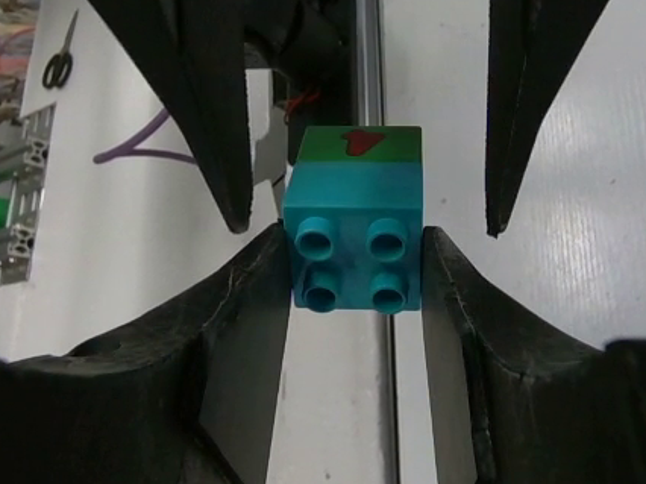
Tip to tip, the glossy plastic teal brick at [354, 198] measures about 46mm.
The real width of the glossy plastic teal brick at [354, 198] is roughly 31mm.
The distance between the lens and the glossy plastic teal brick at [354, 198] is 133mm.
